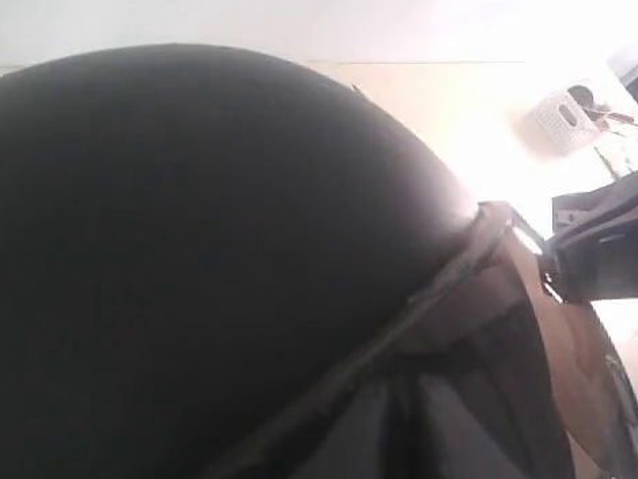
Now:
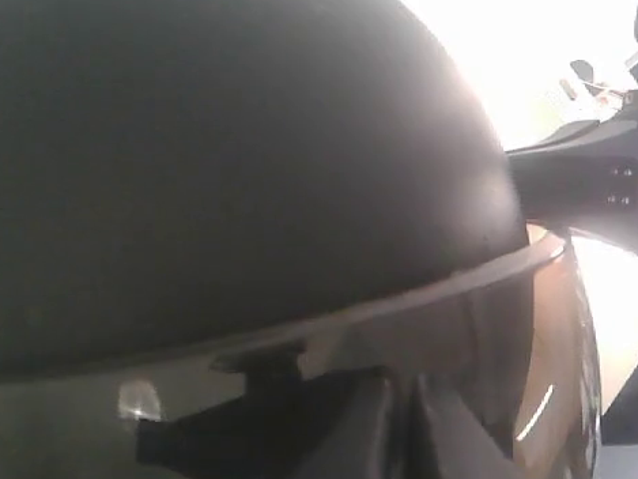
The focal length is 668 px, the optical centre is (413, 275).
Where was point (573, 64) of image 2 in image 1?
[571, 90]
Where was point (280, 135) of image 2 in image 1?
[322, 326]
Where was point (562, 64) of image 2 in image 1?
[561, 91]
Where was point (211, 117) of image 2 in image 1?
[256, 317]
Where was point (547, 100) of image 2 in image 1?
[547, 126]
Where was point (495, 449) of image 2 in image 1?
on the gripper
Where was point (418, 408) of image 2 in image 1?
on the gripper
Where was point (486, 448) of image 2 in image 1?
on the gripper
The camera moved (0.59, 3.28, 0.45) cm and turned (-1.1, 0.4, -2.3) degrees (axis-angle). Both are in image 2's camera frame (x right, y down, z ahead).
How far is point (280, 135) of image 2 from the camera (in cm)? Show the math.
In image 1: (322, 326)
Lens distortion: small
Corrected for the turn = (322, 326) rotated by (1.1, -0.4, 2.3) degrees = (316, 309)
Disparity in y = 309 - 135 = 174 px
Pixels from centre = 309 - 275 = 34 px
Depth = (focal length * move down - pixels from centre * move ahead) / disparity = (668 * 3.28 - 34 * 0.45) / 174 = (2191.04 - 15.3) / 174 = 2175.74 / 174 = 12.5 cm
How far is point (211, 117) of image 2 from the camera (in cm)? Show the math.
In image 1: (256, 317)
Lens distortion: small
Corrected for the turn = (256, 317) rotated by (1.1, -0.4, 2.3) degrees = (250, 298)
Disparity in y = 298 - 117 = 181 px
Pixels from centre = 298 - 275 = 23 px
Depth = (focal length * move down - pixels from centre * move ahead) / disparity = (668 * 3.28 - 23 * 0.45) / 181 = (2191.04 - 10.35) / 181 = 2180.69 / 181 = 12.0 cm
